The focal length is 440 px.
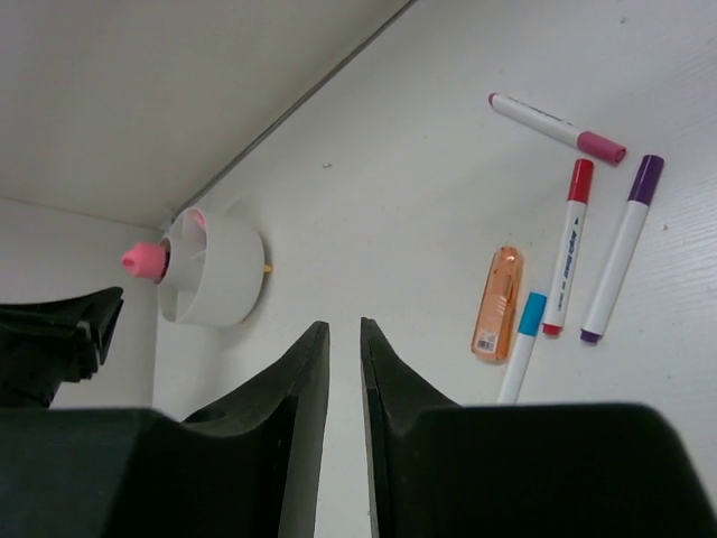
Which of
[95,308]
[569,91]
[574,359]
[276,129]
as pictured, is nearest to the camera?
[574,359]

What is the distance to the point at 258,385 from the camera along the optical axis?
9.1 cm

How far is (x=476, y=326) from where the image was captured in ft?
1.10

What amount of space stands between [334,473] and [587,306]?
28.3cm

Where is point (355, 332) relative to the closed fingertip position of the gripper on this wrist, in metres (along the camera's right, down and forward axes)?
(0.000, 0.041, 0.294)

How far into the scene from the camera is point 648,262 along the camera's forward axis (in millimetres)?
269

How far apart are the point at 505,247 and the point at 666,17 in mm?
180

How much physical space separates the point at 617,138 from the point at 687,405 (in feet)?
0.56

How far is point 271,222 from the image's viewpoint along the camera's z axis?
1.966ft

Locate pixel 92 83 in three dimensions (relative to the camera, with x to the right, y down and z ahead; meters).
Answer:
(-0.350, -0.246, 0.571)

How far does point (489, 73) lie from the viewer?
1.253 feet

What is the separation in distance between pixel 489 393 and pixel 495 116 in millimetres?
226

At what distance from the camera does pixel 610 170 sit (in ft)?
0.97

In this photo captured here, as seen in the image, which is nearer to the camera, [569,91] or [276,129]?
[569,91]

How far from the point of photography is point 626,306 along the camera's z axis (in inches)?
10.75

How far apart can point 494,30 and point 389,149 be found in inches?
5.60

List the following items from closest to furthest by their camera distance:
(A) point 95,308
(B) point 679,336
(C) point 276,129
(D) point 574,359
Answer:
(B) point 679,336
(D) point 574,359
(A) point 95,308
(C) point 276,129

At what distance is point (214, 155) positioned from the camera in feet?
2.43

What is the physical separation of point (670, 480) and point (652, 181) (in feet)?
0.97

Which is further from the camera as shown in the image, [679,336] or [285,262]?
[285,262]

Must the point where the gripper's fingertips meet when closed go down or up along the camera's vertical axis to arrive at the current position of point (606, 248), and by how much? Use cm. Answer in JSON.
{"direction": "up", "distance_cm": 3.5}

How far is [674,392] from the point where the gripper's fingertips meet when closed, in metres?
0.21

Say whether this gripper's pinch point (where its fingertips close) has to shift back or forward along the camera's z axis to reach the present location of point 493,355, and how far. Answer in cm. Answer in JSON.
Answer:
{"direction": "forward", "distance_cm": 17.1}

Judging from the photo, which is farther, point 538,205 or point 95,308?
point 95,308

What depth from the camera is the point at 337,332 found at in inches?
18.22

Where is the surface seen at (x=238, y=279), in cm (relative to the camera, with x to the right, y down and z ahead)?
(-14.8, 0.9, 53.4)

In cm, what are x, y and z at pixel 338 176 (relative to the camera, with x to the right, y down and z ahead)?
(-2.5, -11.0, 50.9)
